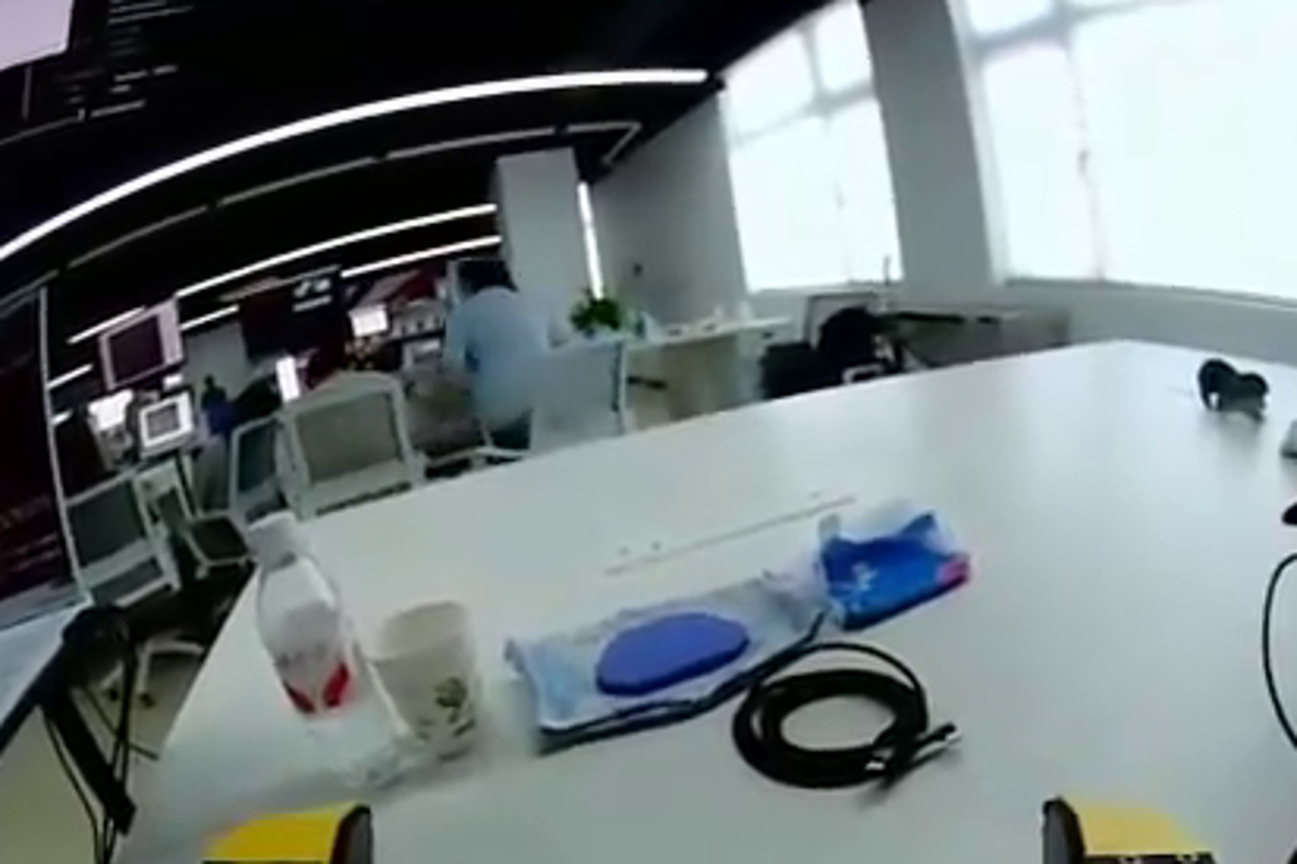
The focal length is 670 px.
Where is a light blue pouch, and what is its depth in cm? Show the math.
Pixel: (654, 661)
Edges: (531, 697), (822, 621)
Size in the image = √((822 − 531)² + (697 − 621)²) = 301 px
Physical size ≈ 20.5 cm
Distance from the camera = focal length × physical size ÷ size in the image = 670 × 20.5 ÷ 301 = 45.6 cm
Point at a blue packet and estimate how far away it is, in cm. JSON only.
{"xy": [890, 567], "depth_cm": 52.8}
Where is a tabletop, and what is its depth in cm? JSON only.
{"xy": [1094, 545], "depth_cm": 52.6}
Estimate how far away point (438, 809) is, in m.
0.35
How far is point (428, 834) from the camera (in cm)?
32.8
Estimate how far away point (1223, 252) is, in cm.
169.8
